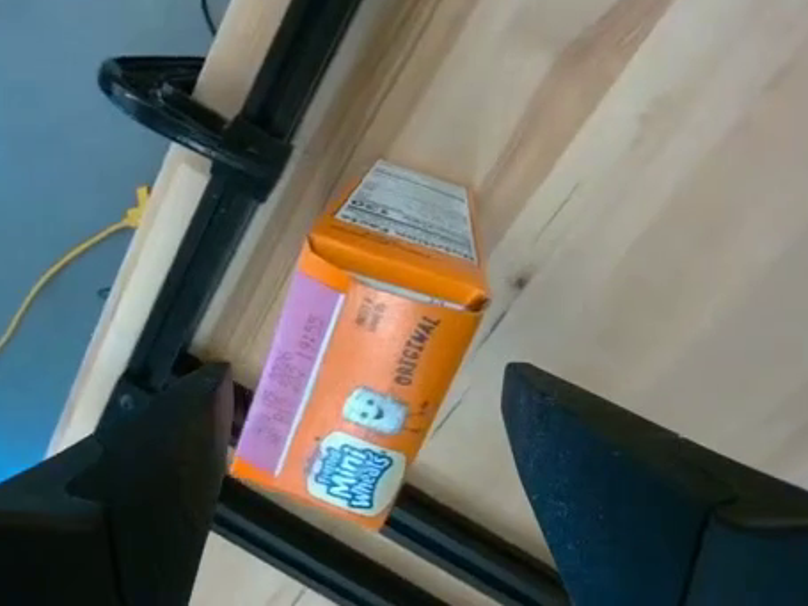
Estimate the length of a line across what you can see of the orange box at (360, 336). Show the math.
Actual span ~ 4.0 cm
Edges: (284, 307), (455, 372)
Apparent span = sqrt((455 - 284)**2 + (372 - 307)**2) = 183 px
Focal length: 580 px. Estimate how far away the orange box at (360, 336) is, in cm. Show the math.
Distance from the camera = focal length * actual span / apparent span = 580 * 4.0 / 183 = 12.7 cm
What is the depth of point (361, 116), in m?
0.228
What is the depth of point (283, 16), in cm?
20.4
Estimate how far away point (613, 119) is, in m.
0.210
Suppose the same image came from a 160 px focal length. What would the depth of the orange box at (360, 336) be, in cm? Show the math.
Distance from the camera = focal length * actual span / apparent span = 160 * 4.0 / 183 = 3.5 cm
